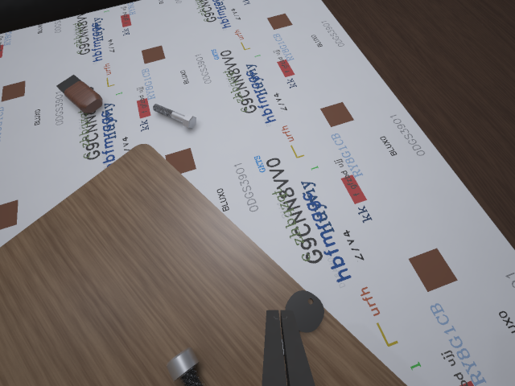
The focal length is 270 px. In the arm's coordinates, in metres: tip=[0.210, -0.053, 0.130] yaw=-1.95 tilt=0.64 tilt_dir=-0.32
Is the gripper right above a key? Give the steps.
Key: pixel (306, 310)
Where the gripper would land if it went straight down: (276, 317)
Error right in the picture ≈ 0.021 m
Error up in the picture ≈ 0.005 m
Picture right, in the arm's axes = (cos(yaw), sin(yaw)) = (cos(-1.95), sin(-1.95)) = (-0.370, -0.929)
Picture up, in the arm's axes = (-sin(yaw), cos(yaw)) = (0.929, -0.370)
Move = error right * picture right + error up * picture up = 0.021 * (-0.370, -0.929) + 0.005 * (0.929, -0.370) = (-0.003, -0.021) m
Goal = tip + move = (0.210, -0.053) + (-0.003, -0.021) = (0.207, -0.074) m
Distance to move = sqrt((-0.003)^2 + (-0.021)^2) = 0.021 m
Lined up (within 0.02 m)? 0.021 >= 0.02, so no
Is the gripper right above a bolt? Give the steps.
Bolt: pixel (184, 367)
Where the gripper would land if it went straight down: (276, 317)
Error right in the picture ≈ -0.059 m
Error up in the picture ≈ -0.030 m
Picture right, in the arm's axes = (cos(yaw), sin(yaw)) = (cos(-1.95), sin(-1.95)) = (-0.370, -0.929)
Picture up, in the arm's axes = (-sin(yaw), cos(yaw)) = (0.929, -0.370)
Move = error right * picture right + error up * picture up = -0.059 * (-0.370, -0.929) + (-0.030) * (0.929, -0.370) = (-0.006, 0.066) m
Goal = tip + move = (0.210, -0.053) + (-0.006, 0.066) = (0.204, 0.013) m
Distance to move = sqrt((-0.006)^2 + 0.066^2) = 0.066 m
Lined up (within 0.02 m)? 0.066 >= 0.02, so no
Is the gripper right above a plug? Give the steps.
Plug: pixel (80, 94)
Where the gripper would land if it went straight down: (276, 317)
Error right in the picture ≈ -0.205 m
Error up in the picture ≈ 0.213 m
Picture right, in the arm's axes = (cos(yaw), sin(yaw)) = (cos(-1.95), sin(-1.95)) = (-0.370, -0.929)
Picture up, in the arm's axes = (-sin(yaw), cos(yaw)) = (0.929, -0.370)
Move = error right * picture right + error up * picture up = -0.205 * (-0.370, -0.929) + 0.213 * (0.929, -0.370) = (0.274, 0.112) m
Goal = tip + move = (0.210, -0.053) + (0.274, 0.112) = (0.484, 0.059) m
Distance to move = sqrt(0.274^2 + 0.112^2) = 0.296 m
Lined up (within 0.02 m)? 0.296 >= 0.02, so no
